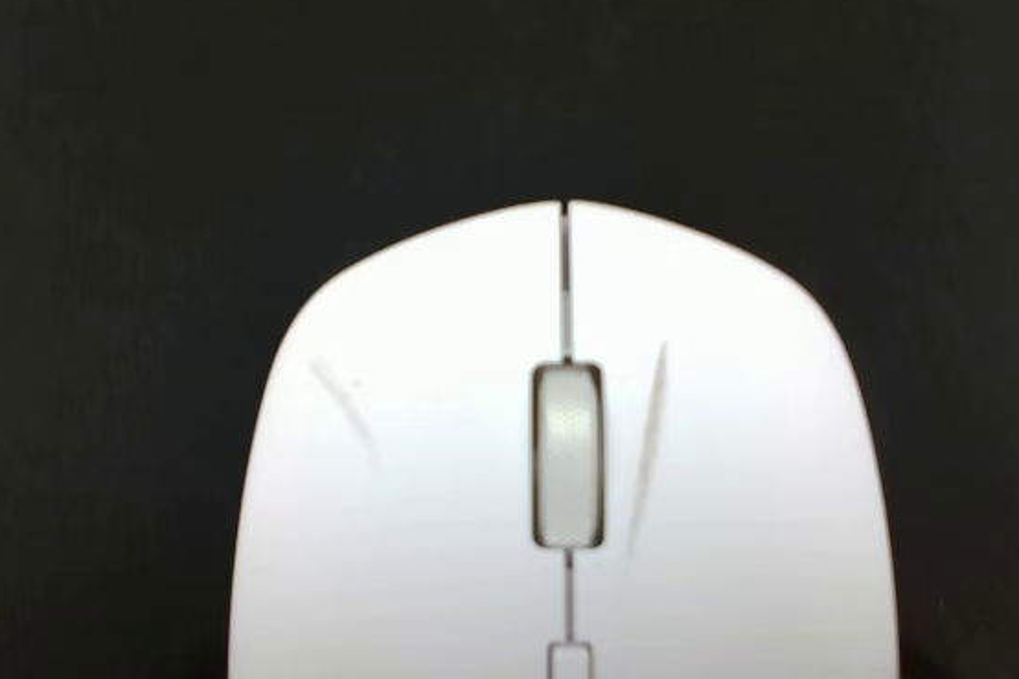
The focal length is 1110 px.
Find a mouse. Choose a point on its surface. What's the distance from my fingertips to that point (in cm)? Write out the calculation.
Where the fingertips would meet: pixel (559, 678), depth ≈ 12.4 cm
Mouse: pixel (565, 587), depth ≈ 9.8 cm
Ahead = object depth − fingertip depth = 9.8 − 12.4 = -2.6 cm
Right of the fingertips ≈ 0.0 cm
Down from the fingertips ≈ -1.4 cm
Total distance = √(ahead² + right² + down²) = √((-2.6)² + 0.0² + (-1.4)²) = 3.0 cm
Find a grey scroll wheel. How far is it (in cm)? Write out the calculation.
Position in the image: (569, 409)
Edge pixels: (568, 365), (568, 547)
Apparent size = 547 − 365 = 182 px
Real size ≈ 1.6 cm
Depth = focal length × real size ÷ apparent size = 1110 × 1.6 ÷ 182 = 9.8 cm
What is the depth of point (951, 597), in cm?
12.7
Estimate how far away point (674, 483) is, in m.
0.10
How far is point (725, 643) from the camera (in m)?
0.10
